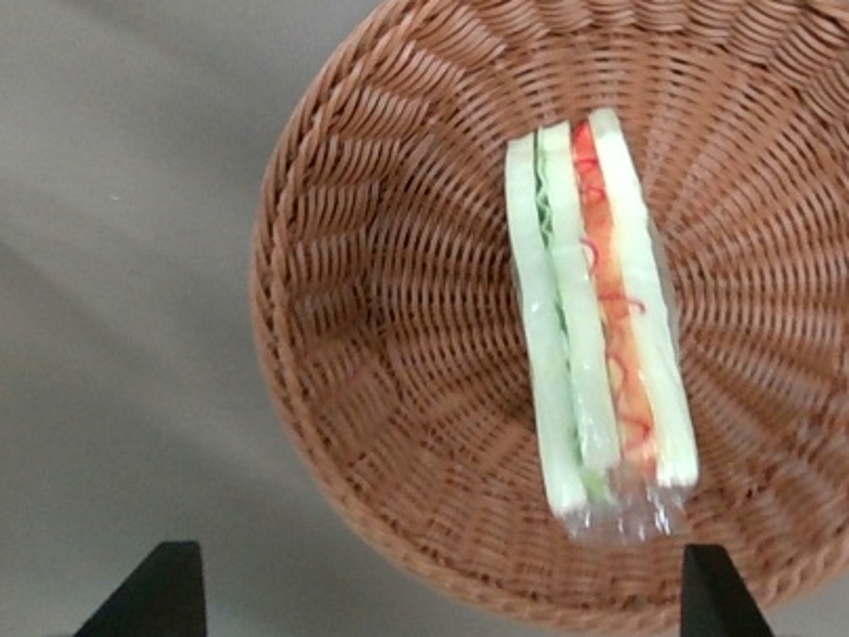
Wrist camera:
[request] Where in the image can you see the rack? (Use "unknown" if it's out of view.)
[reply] unknown
